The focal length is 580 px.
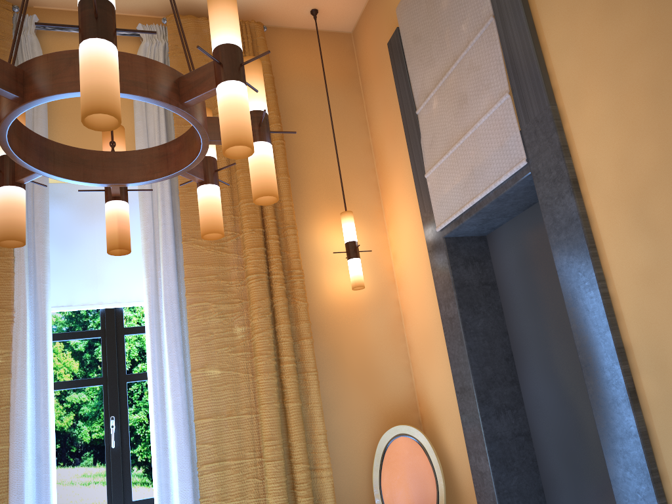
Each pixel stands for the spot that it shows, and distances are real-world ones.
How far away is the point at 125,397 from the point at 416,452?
1.83m

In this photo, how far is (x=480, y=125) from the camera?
9.68 feet

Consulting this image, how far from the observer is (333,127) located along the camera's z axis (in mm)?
4111

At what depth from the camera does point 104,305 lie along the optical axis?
146 inches

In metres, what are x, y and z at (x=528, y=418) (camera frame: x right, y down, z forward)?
(1.06, 0.85, 3.19)

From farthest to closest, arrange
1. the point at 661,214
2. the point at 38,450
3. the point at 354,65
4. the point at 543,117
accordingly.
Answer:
the point at 354,65 > the point at 38,450 > the point at 543,117 > the point at 661,214

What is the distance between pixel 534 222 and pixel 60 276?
287 centimetres

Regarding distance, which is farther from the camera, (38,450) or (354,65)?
(354,65)

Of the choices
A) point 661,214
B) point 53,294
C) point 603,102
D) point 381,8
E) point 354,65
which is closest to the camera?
point 661,214

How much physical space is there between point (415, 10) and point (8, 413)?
3270mm

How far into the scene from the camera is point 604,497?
8.84ft

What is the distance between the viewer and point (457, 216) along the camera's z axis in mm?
3210

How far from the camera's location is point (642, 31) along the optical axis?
2064 mm

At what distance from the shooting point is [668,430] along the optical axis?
6.73 ft

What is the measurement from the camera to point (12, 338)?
10.4 ft

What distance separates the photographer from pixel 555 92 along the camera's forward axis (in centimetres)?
250

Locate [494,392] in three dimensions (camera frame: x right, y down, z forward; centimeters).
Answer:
(87, 70, 319)

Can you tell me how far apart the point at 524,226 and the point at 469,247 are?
15.2 inches

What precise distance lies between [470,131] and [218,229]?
1.53 meters

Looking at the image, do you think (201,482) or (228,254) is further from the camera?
(228,254)

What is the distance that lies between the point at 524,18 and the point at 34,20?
3121 millimetres

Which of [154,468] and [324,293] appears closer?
[154,468]

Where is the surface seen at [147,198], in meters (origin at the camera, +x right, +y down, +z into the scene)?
(-1.19, -0.41, 3.66)
